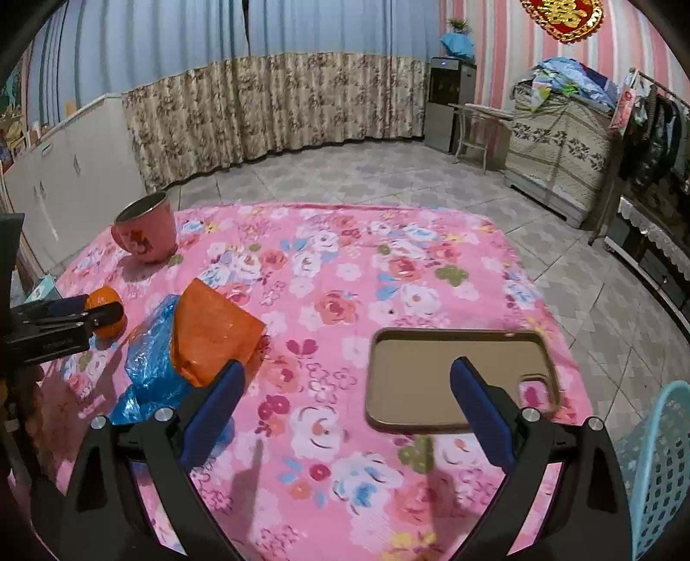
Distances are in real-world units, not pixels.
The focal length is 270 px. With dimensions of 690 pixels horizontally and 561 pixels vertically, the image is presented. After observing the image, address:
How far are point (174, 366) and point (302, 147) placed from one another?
2408 mm

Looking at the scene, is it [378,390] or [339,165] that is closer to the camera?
[378,390]

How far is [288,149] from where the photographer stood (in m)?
2.175

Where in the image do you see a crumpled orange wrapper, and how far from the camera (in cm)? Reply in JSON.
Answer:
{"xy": [211, 332], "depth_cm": 15.9}

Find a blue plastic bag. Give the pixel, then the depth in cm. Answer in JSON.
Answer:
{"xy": [151, 363], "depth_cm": 13.0}

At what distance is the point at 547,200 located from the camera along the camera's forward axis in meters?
1.416

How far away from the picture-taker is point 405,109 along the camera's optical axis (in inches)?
88.20

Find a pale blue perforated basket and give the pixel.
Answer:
[660, 466]

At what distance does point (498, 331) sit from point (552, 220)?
1759 millimetres

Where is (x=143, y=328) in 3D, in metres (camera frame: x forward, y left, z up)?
(0.147, 0.145, -0.032)

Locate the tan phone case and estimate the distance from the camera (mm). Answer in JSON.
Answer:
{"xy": [436, 371], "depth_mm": 168}

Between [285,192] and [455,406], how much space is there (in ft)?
5.102

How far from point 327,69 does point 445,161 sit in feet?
4.319

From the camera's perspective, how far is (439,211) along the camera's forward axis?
0.331 meters

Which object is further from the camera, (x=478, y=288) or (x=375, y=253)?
(x=375, y=253)

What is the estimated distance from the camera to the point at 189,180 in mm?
1837

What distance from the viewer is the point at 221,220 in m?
0.322

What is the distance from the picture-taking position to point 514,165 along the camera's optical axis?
1.551 metres

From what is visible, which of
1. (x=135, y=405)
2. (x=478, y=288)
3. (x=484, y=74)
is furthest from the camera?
(x=484, y=74)

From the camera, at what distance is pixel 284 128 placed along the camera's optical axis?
6.407 feet

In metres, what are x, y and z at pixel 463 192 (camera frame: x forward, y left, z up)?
(1.538, -0.763, 0.591)
